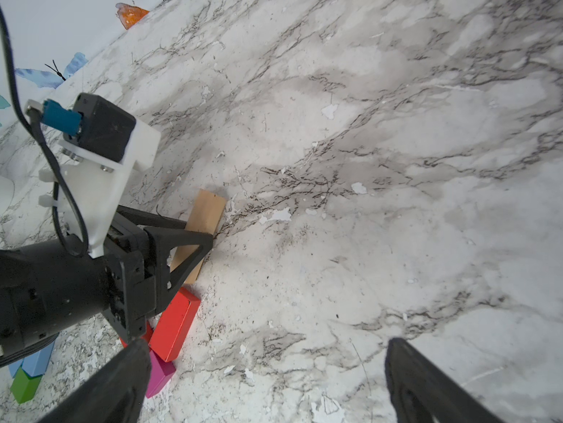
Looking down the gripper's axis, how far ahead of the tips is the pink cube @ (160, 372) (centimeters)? 8.4 cm
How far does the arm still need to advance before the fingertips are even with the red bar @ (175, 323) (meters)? 0.107 m
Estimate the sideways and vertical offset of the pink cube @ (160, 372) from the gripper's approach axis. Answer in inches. left 3.9 in, down 5.7 in
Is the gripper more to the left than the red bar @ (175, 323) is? no
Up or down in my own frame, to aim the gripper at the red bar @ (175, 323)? down
